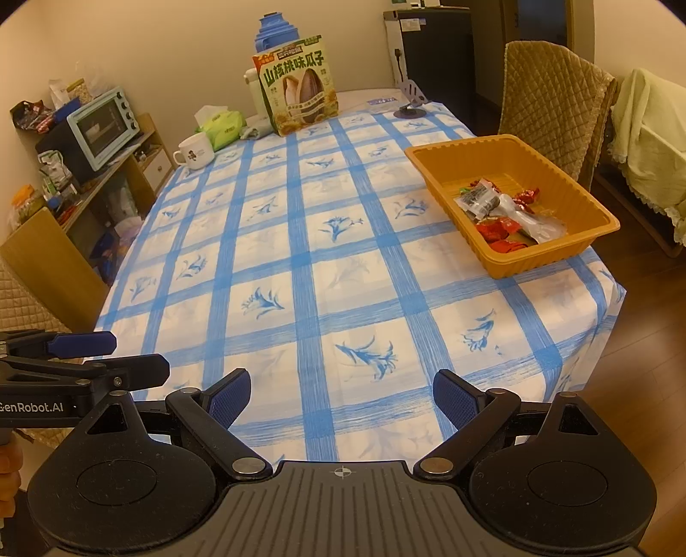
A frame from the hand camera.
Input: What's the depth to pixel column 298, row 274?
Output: 0.420 m
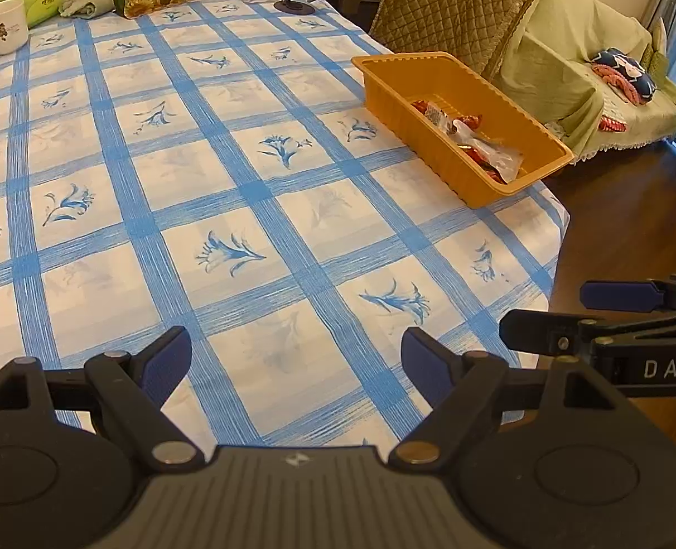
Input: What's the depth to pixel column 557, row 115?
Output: 1.781 m
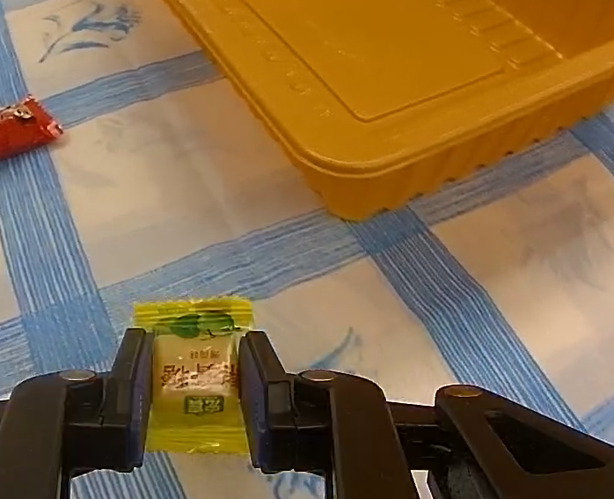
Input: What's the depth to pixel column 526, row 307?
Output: 0.219 m
